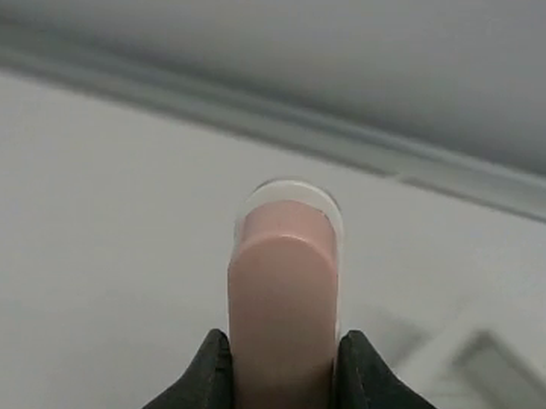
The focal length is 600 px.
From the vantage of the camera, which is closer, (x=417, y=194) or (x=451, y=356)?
(x=451, y=356)

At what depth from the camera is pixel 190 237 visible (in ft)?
1.646

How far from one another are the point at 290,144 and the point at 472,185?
0.166 metres

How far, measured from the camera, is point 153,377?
45.3cm

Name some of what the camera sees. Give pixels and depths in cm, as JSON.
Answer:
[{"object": "pink eraser", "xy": [285, 280], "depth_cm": 11.4}]

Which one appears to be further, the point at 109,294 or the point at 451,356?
the point at 109,294

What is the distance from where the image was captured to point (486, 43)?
43.6 cm

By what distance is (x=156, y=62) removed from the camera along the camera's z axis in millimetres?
593

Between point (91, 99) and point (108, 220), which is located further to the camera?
point (91, 99)

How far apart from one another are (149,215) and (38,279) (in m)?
0.104

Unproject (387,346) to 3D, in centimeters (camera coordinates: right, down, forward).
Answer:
(8.9, 11.0, 45.3)

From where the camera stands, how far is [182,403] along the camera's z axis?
0.093 m

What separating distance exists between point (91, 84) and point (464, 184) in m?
0.364

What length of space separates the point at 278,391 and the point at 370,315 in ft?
1.159

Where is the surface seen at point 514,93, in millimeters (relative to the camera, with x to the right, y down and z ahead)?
(190, -87, 466)

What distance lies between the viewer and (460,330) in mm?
328

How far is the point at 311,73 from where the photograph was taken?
1.736 feet

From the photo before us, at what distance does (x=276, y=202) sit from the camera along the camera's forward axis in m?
0.127
